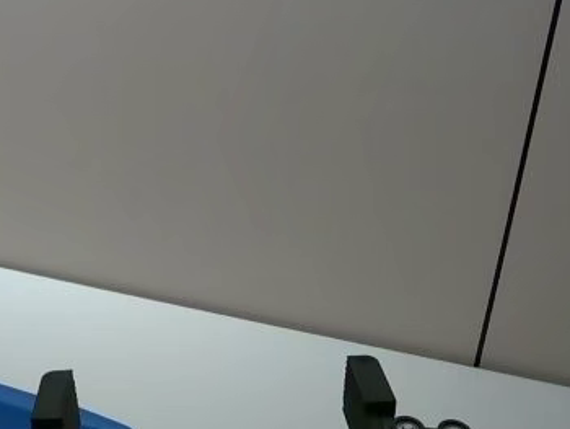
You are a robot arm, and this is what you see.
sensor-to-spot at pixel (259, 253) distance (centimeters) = 60.8
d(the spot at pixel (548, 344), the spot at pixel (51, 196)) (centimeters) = 48.3
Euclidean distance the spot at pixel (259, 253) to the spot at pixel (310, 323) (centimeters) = 8.3
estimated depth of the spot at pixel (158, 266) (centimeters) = 64.0
